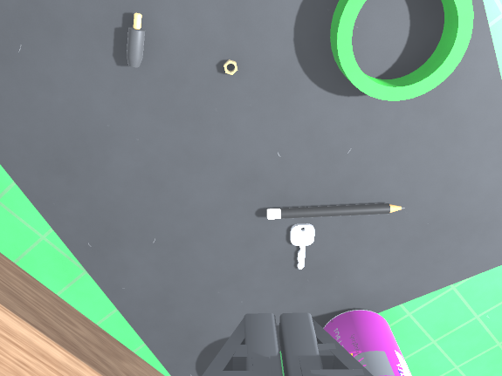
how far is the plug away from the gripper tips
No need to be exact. 300 mm
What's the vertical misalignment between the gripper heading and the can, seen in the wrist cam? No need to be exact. down 253 mm
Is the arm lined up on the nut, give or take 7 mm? no
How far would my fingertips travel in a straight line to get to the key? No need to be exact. 349 mm
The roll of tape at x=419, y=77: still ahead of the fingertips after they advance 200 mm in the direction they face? yes
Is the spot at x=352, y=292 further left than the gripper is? no
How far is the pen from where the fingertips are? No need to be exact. 334 mm
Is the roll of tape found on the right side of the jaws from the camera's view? yes
